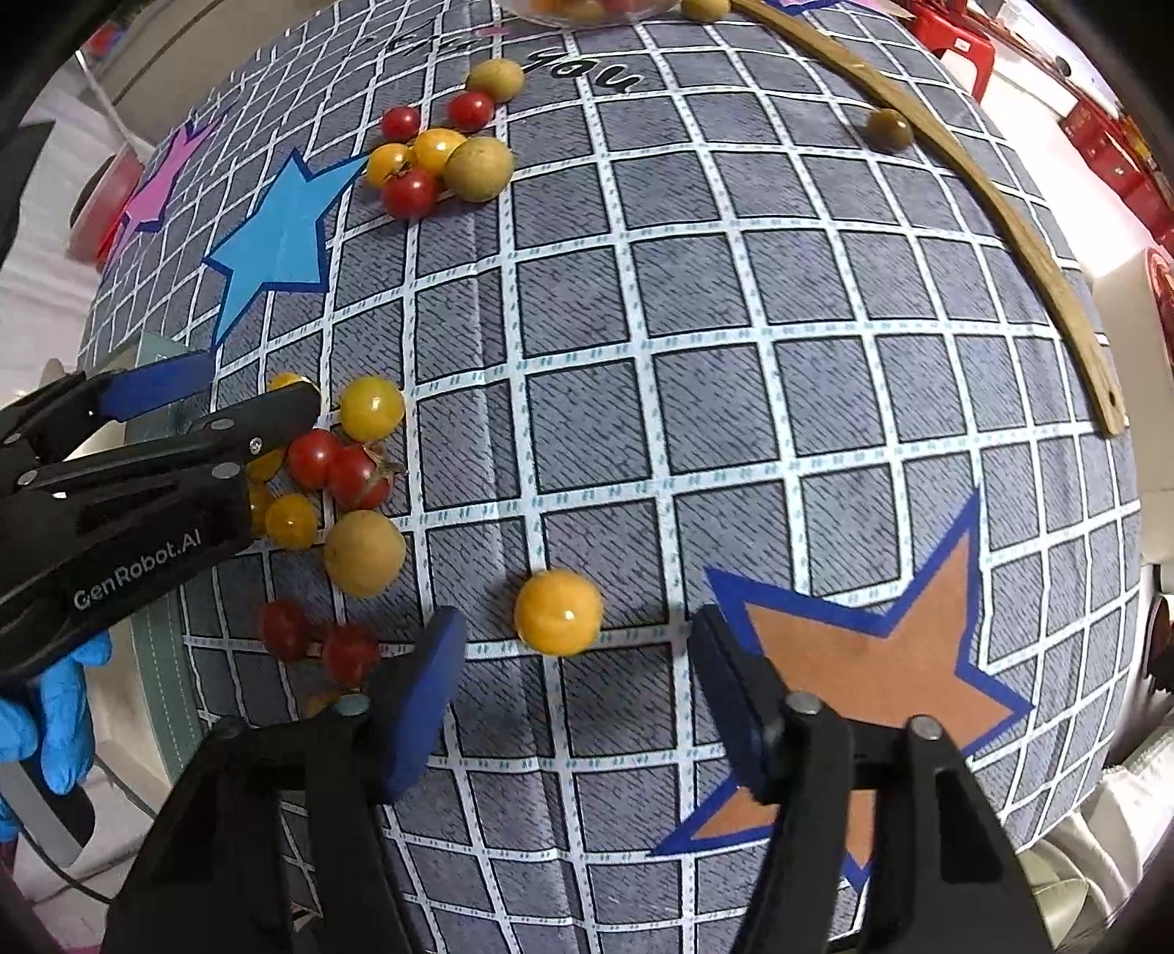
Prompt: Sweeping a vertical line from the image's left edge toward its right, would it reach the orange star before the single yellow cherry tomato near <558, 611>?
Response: No.

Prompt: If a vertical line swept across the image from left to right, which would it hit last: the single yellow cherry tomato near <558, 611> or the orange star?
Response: The orange star.

